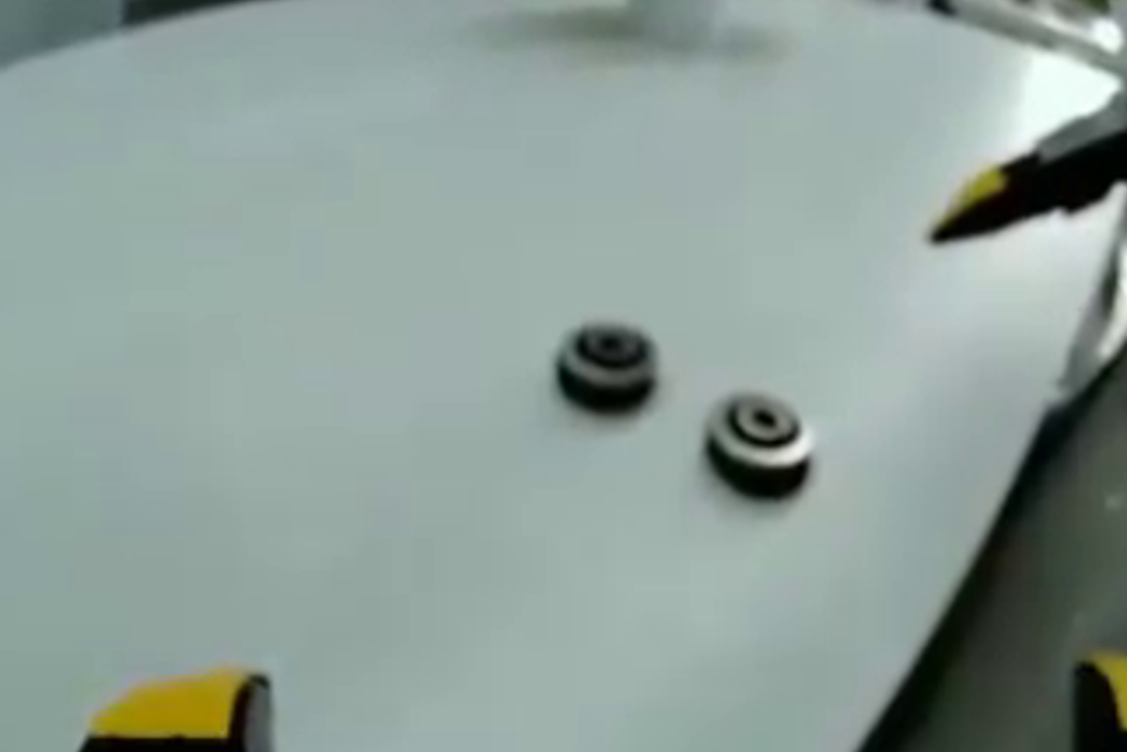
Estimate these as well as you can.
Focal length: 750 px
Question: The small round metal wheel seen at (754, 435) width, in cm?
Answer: 4.0 centimeters

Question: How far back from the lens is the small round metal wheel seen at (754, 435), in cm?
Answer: 27.7 centimeters

